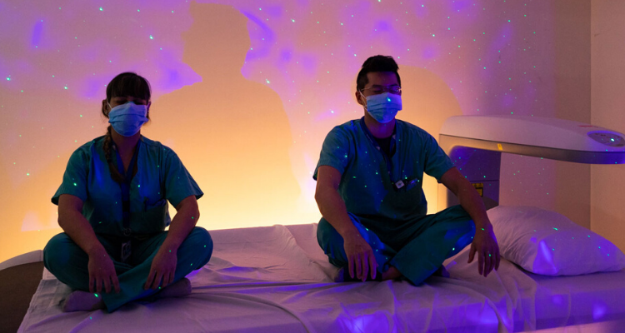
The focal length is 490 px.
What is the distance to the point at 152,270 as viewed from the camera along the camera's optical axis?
1409mm

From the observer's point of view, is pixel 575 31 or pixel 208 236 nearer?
pixel 208 236

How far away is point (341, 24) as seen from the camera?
2762 mm

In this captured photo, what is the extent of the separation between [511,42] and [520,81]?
0.79ft

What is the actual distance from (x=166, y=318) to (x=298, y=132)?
162cm

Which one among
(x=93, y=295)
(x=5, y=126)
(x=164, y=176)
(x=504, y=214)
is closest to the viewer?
(x=93, y=295)

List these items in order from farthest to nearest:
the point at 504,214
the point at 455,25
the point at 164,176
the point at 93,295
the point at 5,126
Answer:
the point at 455,25, the point at 5,126, the point at 504,214, the point at 164,176, the point at 93,295

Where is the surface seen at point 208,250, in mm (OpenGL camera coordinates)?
(-329, -266, -1560)

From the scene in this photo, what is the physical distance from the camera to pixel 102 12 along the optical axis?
248 centimetres

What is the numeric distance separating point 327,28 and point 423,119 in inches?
31.0

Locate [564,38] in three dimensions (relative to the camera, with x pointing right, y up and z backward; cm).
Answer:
(155, 79, -302)

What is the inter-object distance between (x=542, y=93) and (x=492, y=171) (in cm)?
91

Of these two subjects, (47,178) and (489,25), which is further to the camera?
(489,25)

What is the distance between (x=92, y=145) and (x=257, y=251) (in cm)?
82

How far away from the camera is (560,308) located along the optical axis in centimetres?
151

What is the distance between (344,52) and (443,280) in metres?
1.57

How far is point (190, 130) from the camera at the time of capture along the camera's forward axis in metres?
2.65

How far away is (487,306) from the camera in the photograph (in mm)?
1447

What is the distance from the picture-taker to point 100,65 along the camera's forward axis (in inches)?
98.0

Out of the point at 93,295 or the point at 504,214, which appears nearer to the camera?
the point at 93,295

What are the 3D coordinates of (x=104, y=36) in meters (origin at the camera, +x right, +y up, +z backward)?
(-1.05, 0.66, -2.48)

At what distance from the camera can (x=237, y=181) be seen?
2.74 metres

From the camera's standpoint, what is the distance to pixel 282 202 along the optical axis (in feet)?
9.21
